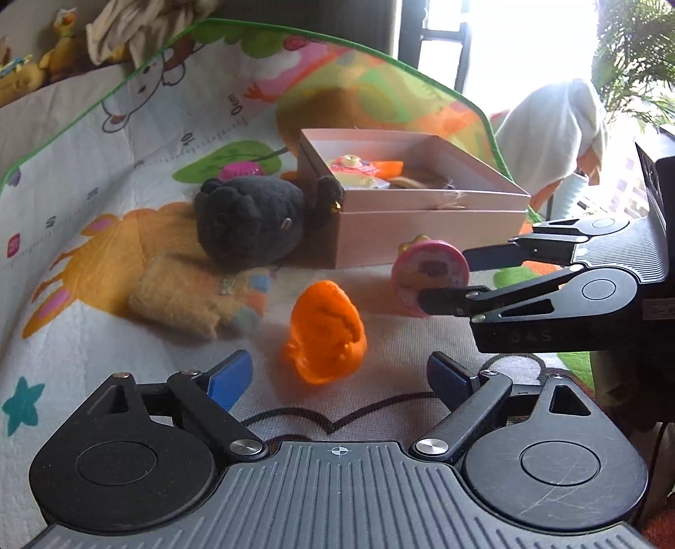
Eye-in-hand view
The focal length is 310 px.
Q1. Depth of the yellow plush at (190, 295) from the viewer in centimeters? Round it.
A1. 19

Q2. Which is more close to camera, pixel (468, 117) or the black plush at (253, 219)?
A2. black plush at (253, 219)

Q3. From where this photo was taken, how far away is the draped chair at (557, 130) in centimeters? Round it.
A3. 86

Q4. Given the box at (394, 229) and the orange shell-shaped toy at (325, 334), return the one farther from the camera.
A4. box

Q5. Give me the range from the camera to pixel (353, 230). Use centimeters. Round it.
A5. 23

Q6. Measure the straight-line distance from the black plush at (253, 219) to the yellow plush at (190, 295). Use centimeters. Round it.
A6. 6

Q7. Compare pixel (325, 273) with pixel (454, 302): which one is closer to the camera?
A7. pixel (454, 302)

